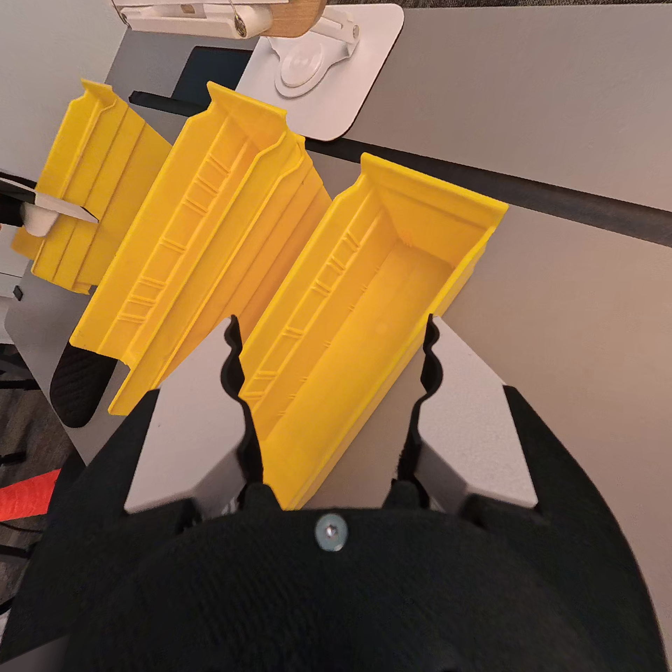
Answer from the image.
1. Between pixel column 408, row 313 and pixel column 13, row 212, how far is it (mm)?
514
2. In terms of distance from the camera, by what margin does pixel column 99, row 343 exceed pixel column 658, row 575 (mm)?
114
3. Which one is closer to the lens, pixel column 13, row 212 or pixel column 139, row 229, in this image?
pixel column 139, row 229
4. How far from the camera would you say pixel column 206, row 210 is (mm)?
295
